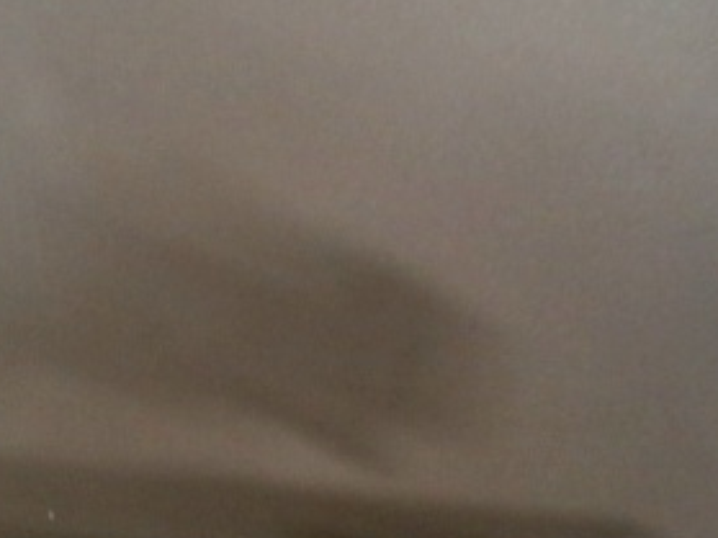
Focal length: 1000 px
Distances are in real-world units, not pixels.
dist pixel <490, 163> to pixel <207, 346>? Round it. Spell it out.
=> seven centimetres
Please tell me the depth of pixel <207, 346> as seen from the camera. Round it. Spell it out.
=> twenty-one centimetres
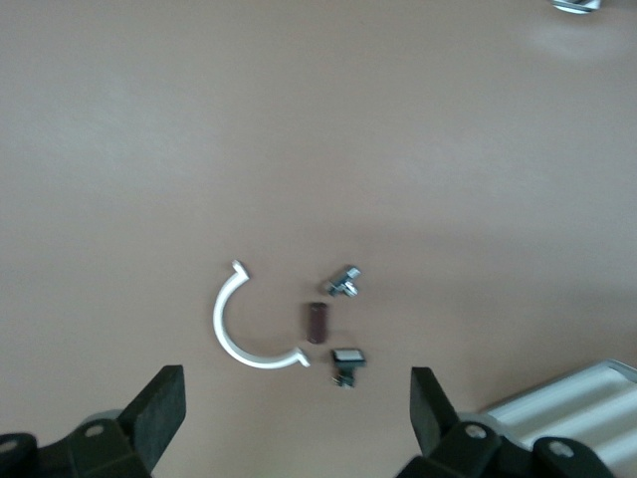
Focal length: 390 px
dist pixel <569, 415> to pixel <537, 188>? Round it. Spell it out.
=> forty-two centimetres
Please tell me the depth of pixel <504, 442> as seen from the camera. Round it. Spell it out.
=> eleven centimetres
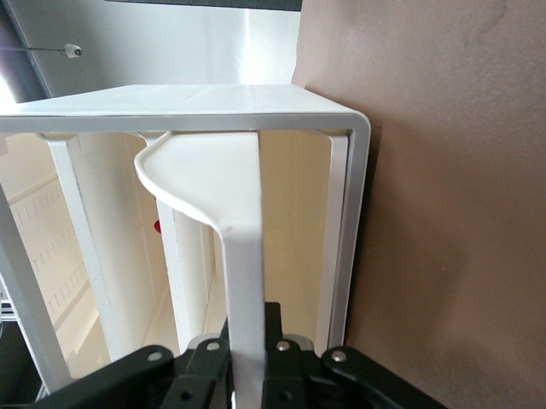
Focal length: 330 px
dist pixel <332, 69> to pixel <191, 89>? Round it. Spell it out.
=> seventeen centimetres
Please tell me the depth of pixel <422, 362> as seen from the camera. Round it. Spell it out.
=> eighteen centimetres
